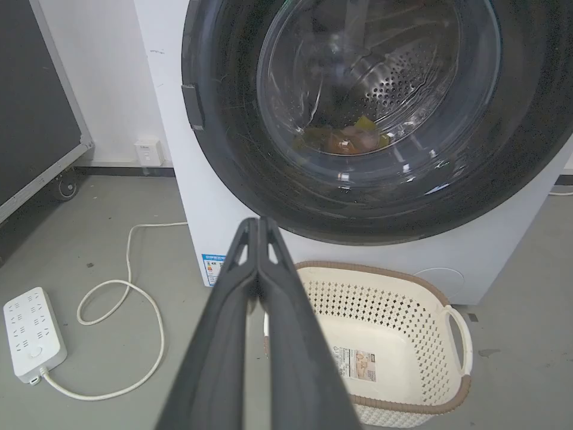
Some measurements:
What's the grasp width for the white power strip seen at (37,347) (meters)?
Answer: About 0.107m, judging by the image.
Distance of the cream perforated basket seen at (384,312) relative to the white power strip seen at (37,347) (meters)?
Answer: Roughly 0.740m in a straight line.
